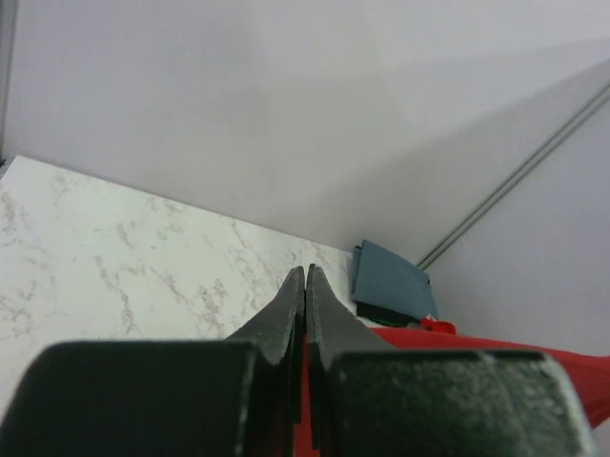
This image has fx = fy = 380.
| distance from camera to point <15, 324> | 54.5 centimeters. |
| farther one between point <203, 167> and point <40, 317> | Point <203, 167>. |
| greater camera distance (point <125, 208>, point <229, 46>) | Point <125, 208>. |
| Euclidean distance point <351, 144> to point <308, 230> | 29.6 centimeters. |
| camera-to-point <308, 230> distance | 108.9 centimeters. |
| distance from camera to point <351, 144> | 91.2 centimeters. |
